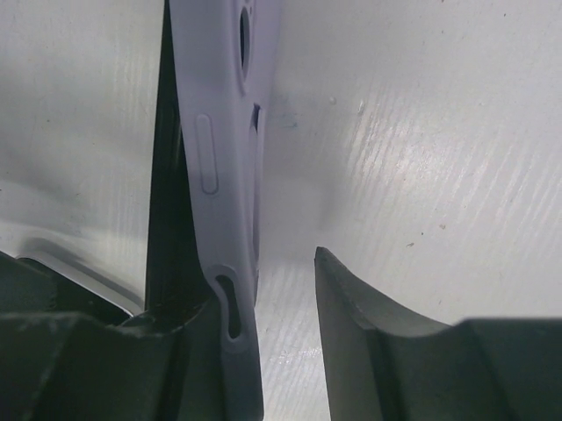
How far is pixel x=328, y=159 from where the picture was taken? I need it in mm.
Depth: 149 millimetres.
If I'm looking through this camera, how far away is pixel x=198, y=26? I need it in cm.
About 7.5 centimetres from the camera.
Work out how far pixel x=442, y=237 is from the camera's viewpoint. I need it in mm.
I'd estimate 158 millimetres.
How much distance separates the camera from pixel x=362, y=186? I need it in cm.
15.2 centimetres, roughly.
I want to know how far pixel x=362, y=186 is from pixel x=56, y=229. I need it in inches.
It's about 5.8 inches.
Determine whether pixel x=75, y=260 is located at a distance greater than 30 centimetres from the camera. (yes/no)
No
